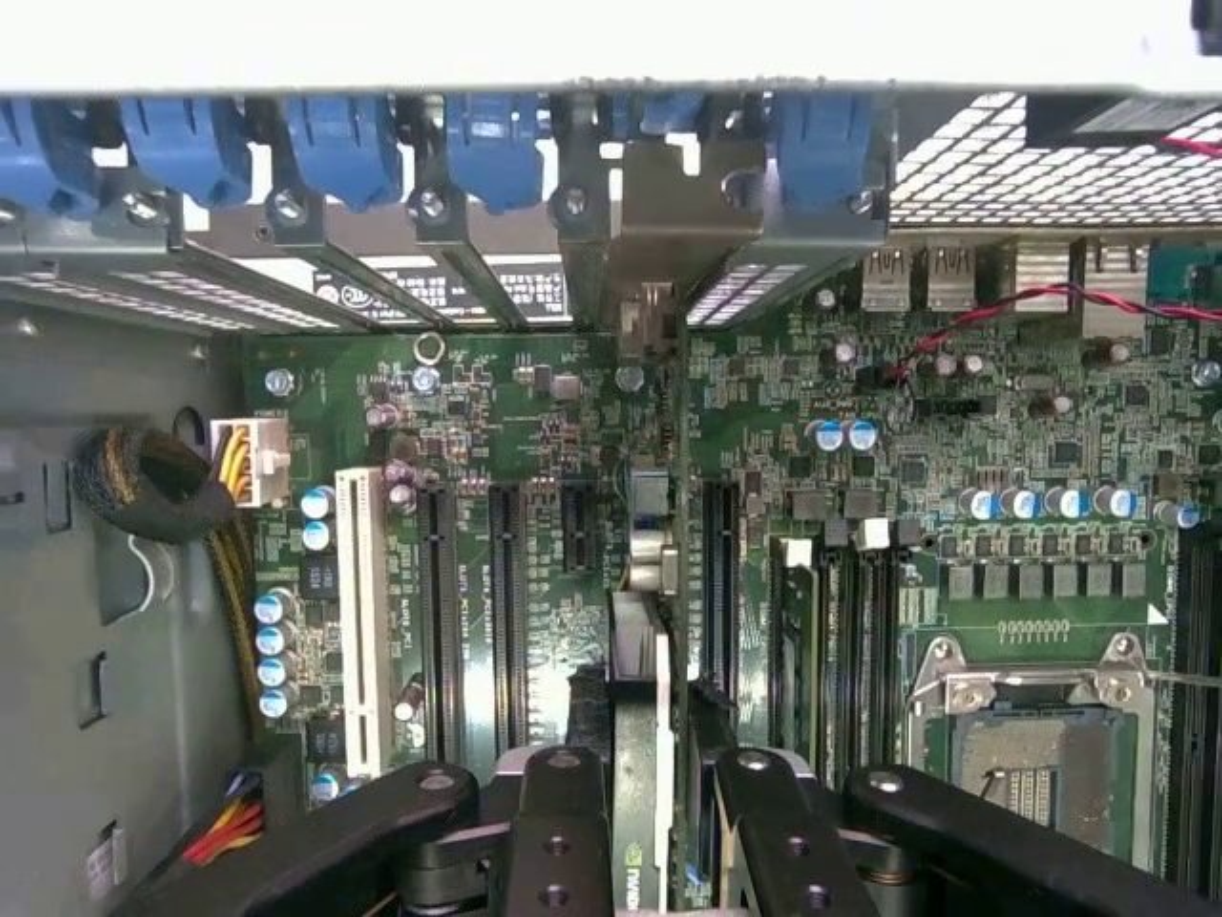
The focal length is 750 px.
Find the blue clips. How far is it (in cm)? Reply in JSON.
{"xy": [346, 142], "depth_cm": 9.1}
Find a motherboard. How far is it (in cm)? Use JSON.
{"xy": [917, 457], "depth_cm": 21.9}
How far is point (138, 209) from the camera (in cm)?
10.3
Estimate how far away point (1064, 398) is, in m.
0.21
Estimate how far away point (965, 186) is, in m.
0.15
